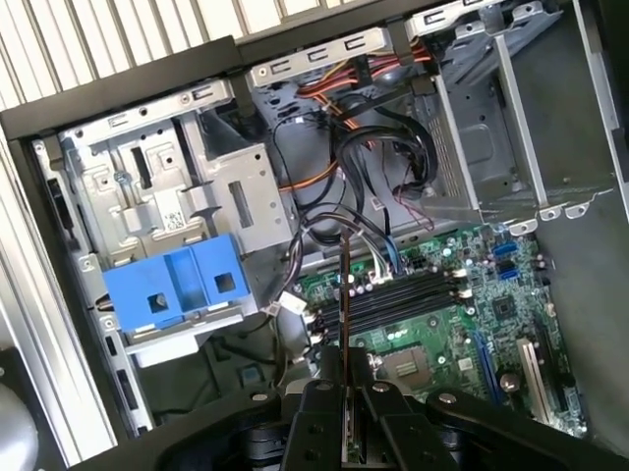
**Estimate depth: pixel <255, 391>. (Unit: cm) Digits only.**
11.1

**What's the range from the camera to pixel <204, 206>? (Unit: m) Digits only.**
0.228

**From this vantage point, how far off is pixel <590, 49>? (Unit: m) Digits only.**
0.217

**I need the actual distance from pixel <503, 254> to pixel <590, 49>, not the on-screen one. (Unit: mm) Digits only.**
203

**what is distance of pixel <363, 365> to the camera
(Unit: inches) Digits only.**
5.6

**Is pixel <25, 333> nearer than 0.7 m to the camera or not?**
Yes.

